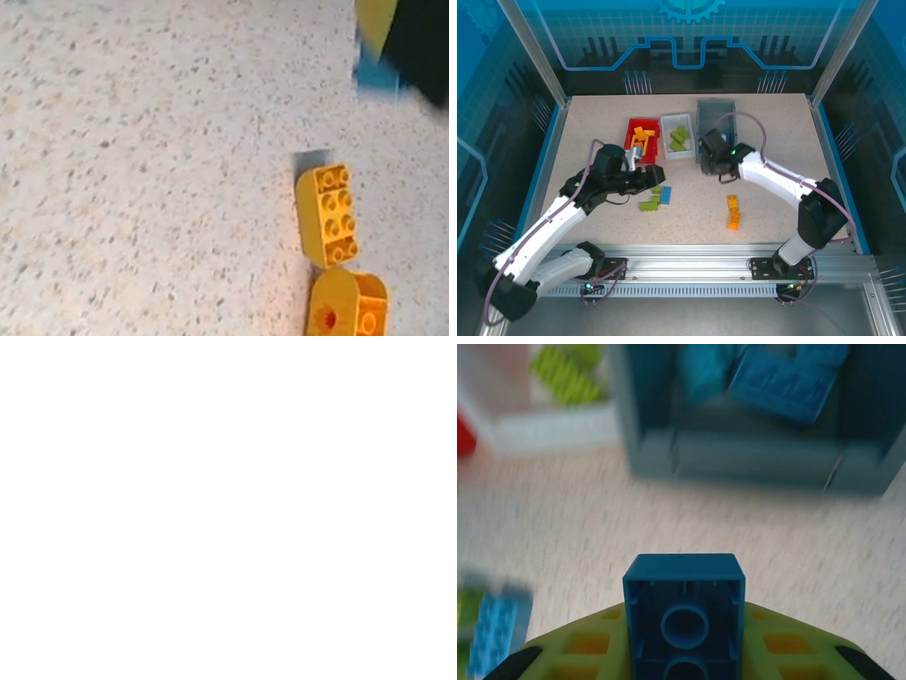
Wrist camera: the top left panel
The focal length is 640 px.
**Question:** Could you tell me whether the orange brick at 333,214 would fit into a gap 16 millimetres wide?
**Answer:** No

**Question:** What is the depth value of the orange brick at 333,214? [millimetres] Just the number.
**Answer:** 403

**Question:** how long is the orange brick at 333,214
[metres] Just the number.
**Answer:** 0.062

